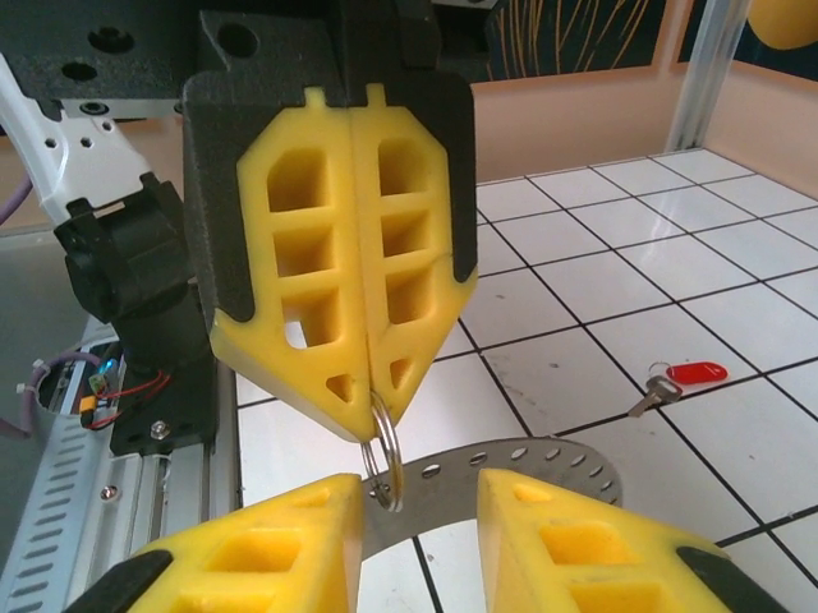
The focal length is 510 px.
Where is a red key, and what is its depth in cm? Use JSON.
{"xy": [694, 373], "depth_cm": 39.2}
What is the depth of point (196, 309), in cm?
39.1
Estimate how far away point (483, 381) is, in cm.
39.9
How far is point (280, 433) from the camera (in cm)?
36.3
